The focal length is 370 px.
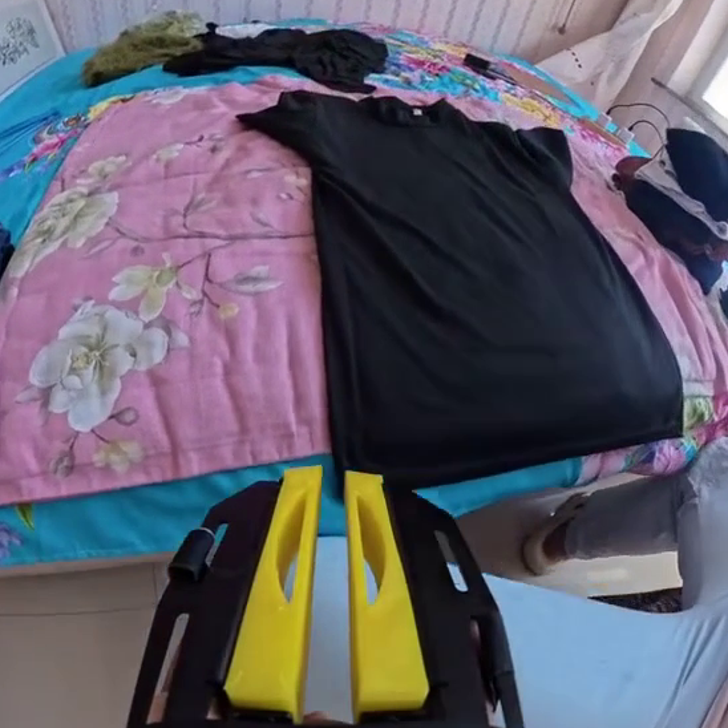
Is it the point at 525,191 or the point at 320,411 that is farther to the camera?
the point at 525,191

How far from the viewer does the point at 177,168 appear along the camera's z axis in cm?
46.6

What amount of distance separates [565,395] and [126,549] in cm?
47.3

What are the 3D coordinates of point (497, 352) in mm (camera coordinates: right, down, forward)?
(136, -16, 375)

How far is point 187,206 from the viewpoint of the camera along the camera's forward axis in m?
0.41

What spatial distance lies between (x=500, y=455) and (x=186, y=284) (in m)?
0.34

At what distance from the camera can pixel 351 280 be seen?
0.38 m

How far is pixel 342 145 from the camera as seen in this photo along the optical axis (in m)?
0.52

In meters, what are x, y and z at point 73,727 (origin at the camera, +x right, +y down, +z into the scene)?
(-0.667, 0.762, 0.387)

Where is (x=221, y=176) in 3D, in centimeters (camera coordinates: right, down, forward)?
(-18.0, -26.0, 45.8)

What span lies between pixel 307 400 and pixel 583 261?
1.514ft

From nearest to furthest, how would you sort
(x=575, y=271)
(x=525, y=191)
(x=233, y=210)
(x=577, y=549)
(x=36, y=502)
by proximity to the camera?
(x=36, y=502) → (x=233, y=210) → (x=575, y=271) → (x=525, y=191) → (x=577, y=549)

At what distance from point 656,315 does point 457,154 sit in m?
0.41

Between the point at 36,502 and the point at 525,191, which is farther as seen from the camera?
the point at 525,191

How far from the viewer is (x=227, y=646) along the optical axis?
53mm

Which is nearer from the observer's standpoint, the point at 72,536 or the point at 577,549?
the point at 72,536

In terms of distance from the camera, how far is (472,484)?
357 millimetres

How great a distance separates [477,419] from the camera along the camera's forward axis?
13.55 inches

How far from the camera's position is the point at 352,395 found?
32.2 cm

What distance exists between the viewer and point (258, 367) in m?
0.31

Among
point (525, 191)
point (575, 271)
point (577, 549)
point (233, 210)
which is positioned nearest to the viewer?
point (233, 210)

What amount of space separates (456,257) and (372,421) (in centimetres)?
23.2

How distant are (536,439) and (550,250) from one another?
29.3cm
